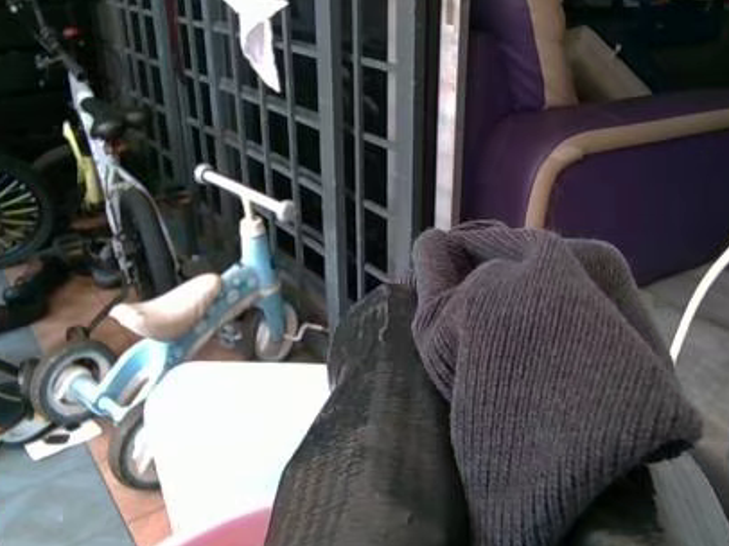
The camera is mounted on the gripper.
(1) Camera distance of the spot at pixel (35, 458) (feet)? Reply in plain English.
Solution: From the viewpoint of this photo, the spot at pixel (35, 458) is 4.6 ft away.
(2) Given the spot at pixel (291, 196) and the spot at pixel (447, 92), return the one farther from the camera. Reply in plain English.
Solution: Checking the spot at pixel (291, 196) against the spot at pixel (447, 92), the farther from the camera turns out to be the spot at pixel (291, 196).
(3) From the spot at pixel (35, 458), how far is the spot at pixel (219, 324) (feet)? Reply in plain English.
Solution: In the real scene, the spot at pixel (35, 458) and the spot at pixel (219, 324) are separated by 1.3 ft, point to point.
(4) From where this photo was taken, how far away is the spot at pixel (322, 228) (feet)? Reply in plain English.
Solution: The camera's distance to the spot at pixel (322, 228) comes out to 5.1 ft.
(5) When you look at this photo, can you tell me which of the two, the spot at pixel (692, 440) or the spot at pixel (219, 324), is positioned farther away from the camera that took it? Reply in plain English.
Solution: Between the spot at pixel (219, 324) and the spot at pixel (692, 440), the one that lies farther from the camera is the spot at pixel (219, 324).
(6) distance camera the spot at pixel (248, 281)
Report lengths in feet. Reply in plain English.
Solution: Looking through the camera, the spot at pixel (248, 281) is about 4.9 ft away.
